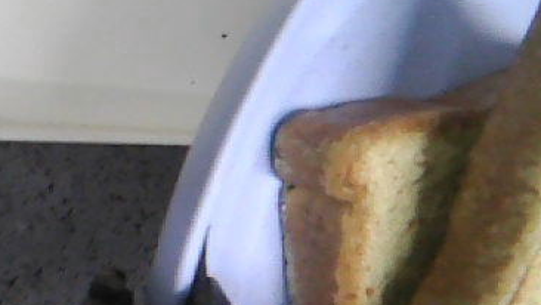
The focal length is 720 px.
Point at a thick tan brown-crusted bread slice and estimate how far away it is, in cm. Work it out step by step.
Position in the image: (371, 169)
Opposite edges: (284, 197), (432, 254)
Apparent size = √((432 − 284)² + (254 − 197)²) = 159 px
True size ≈ 3.1 cm
Depth = focal length × true size / apparent size = 720 × 3.1 / 159 = 14.0 cm
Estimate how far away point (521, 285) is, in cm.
13.4
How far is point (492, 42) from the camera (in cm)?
17.5
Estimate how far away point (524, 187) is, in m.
0.133
